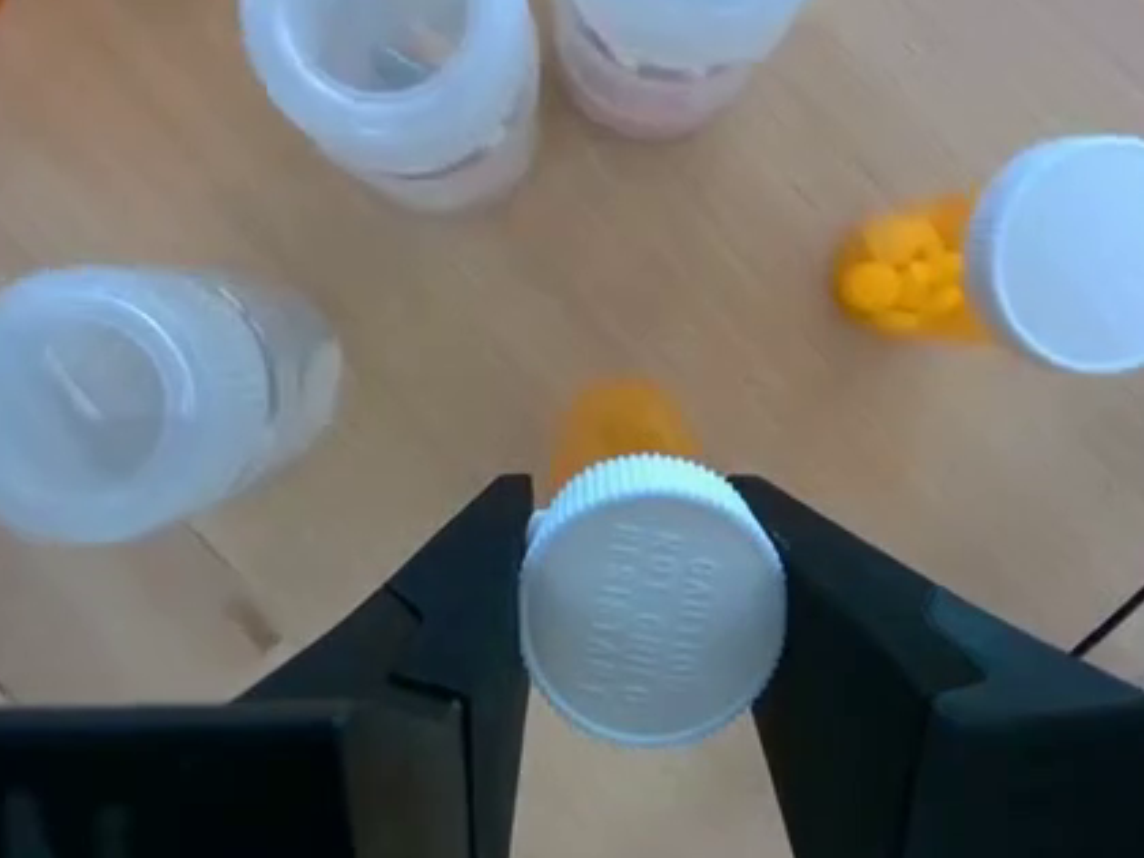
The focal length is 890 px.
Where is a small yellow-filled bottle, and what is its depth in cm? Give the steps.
Pixel: (1090, 257)
Edge pixels: (1024, 151), (1024, 352)
Size in pixels = 352 − 151 = 201 px
True size ≈ 2.3 cm
Distance = focal length × true size ÷ size in pixels = 890 × 2.3 ÷ 201 = 10.2 cm
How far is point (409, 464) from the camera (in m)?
0.17
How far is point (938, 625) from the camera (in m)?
0.07
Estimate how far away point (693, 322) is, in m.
0.16
